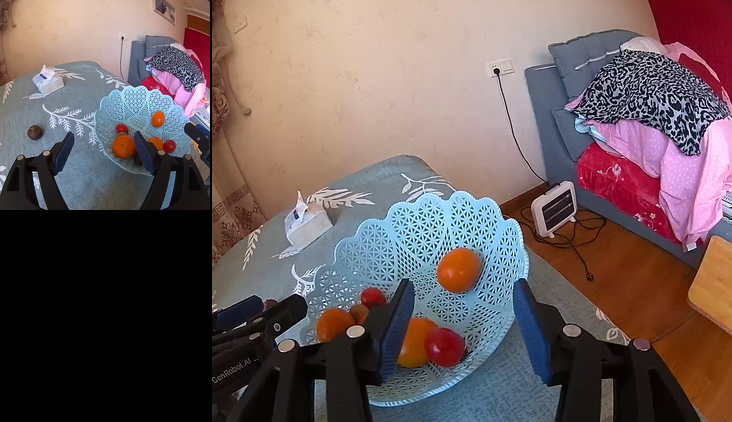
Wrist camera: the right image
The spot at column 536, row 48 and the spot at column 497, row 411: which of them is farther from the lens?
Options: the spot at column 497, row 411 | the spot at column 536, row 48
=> the spot at column 536, row 48
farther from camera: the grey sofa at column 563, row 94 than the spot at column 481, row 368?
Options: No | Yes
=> Yes
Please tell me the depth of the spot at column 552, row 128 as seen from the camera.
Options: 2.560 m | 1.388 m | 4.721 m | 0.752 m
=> 1.388 m
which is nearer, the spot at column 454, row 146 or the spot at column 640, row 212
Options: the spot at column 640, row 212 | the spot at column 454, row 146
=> the spot at column 640, row 212
